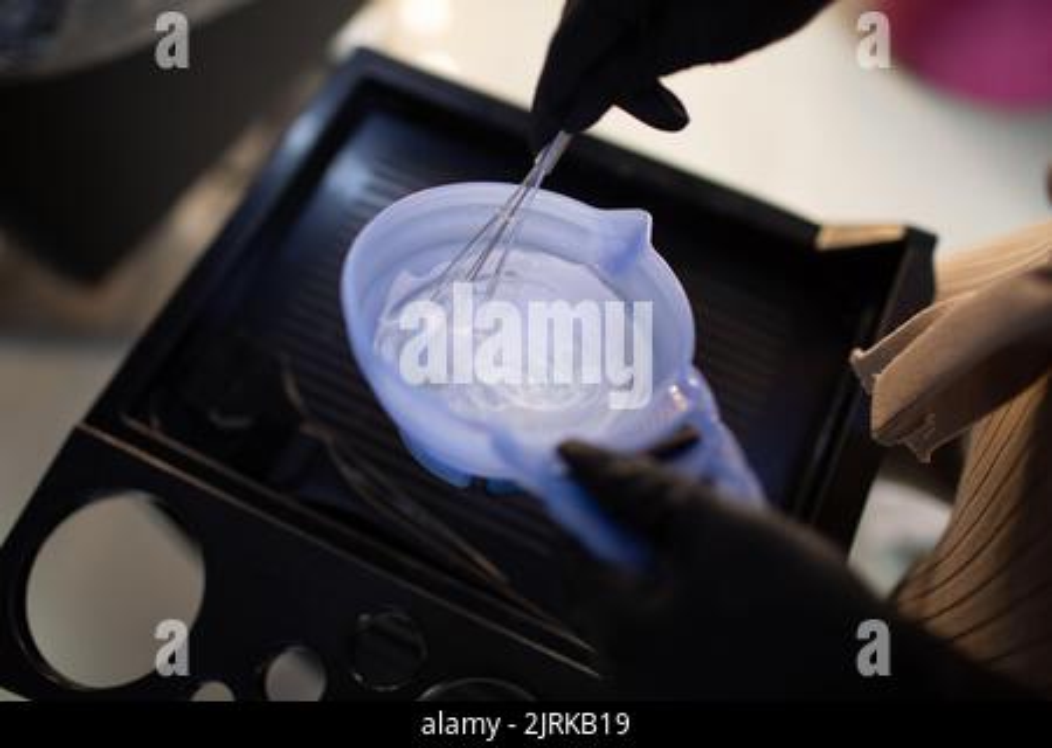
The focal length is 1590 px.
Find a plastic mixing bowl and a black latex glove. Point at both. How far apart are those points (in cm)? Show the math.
Plastic mixing bowl: pixel (529, 417), depth: about 64.0 cm
Black latex glove: pixel (739, 601), depth: about 54.7 cm
Gap in the image plane: about 9.4 cm
Depth gap = 64.0 - 54.7 = 9.3 cm
Distance = sqrt(gap in the image plane^2 + depth gap^2) = sqrt(9.4^2 + 9.3^2) = 13.2 cm
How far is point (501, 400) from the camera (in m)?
0.65
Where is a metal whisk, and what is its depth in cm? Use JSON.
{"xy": [501, 227], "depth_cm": 68.6}
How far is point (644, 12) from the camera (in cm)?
66.6
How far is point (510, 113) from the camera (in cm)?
84.1
